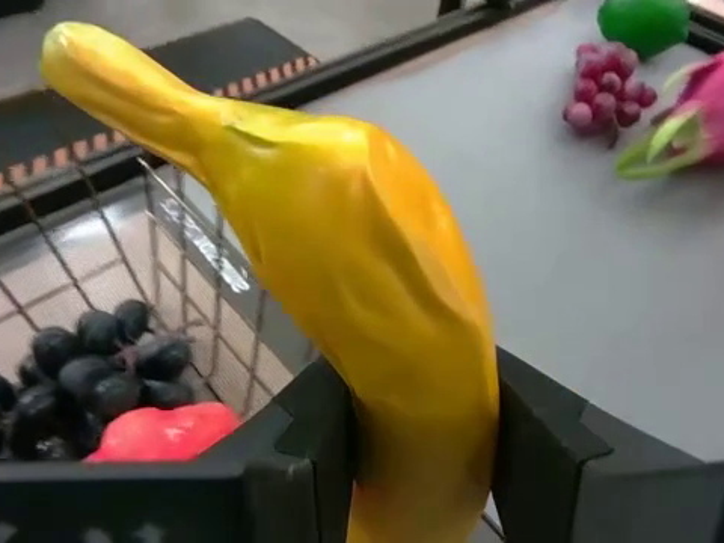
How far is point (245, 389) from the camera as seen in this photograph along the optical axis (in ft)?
0.839

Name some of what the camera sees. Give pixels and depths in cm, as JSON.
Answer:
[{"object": "banana", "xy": [322, 287], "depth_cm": 7.4}]

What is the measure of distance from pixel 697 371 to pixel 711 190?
216mm

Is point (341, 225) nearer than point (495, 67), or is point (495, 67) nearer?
point (341, 225)

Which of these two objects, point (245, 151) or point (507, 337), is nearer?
point (245, 151)

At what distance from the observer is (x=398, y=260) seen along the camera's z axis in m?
0.071

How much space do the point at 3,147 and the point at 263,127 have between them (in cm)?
193.7

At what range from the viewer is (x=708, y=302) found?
13.26 inches

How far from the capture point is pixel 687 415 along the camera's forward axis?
0.904ft

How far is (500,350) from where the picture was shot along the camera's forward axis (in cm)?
9.6

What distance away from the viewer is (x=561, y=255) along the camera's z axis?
0.350 metres

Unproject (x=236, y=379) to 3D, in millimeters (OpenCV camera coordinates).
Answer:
(-67, 57, 259)

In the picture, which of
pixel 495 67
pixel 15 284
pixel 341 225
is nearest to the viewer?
pixel 341 225

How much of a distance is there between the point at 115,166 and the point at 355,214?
1.046 feet

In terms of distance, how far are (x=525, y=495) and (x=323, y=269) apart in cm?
4.5

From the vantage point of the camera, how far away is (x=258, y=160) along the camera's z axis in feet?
0.237

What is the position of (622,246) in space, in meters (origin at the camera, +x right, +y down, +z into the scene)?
(0.197, -0.019, 0.364)

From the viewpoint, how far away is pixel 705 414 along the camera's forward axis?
0.911ft
